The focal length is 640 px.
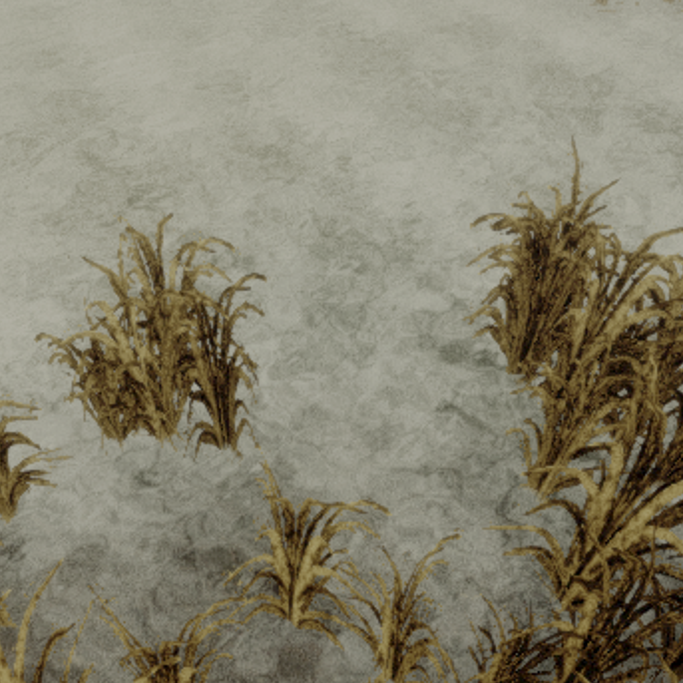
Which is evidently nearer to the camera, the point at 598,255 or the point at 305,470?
the point at 598,255

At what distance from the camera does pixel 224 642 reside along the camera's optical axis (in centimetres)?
394

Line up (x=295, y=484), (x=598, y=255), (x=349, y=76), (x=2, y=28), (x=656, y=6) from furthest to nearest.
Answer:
(x=656, y=6), (x=2, y=28), (x=349, y=76), (x=295, y=484), (x=598, y=255)

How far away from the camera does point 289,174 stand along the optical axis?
25.2 feet

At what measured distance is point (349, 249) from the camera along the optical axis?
6712 mm

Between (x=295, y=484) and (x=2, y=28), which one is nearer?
(x=295, y=484)

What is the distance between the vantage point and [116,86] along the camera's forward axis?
9255 mm

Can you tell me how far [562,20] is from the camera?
11216 mm

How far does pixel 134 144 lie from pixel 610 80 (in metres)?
6.90

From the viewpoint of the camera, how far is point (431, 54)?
10203 mm

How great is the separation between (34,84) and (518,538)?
928 cm

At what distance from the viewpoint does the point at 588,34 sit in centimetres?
1081

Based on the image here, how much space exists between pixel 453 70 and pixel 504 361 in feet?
19.6

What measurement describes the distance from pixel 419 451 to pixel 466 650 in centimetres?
142

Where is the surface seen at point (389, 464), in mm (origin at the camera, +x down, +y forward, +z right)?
(913, 4922, 330)

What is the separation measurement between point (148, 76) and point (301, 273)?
17.6ft

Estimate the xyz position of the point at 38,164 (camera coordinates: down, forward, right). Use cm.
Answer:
(-229, 767, -390)

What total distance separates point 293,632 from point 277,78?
26.5 feet

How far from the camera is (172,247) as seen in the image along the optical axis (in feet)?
21.7

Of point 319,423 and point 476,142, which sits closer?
point 319,423

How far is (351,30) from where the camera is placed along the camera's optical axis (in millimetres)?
10865

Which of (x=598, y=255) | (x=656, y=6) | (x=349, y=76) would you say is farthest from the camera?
(x=656, y=6)

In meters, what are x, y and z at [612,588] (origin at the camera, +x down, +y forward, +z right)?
(1.40, 3.98, 1.52)
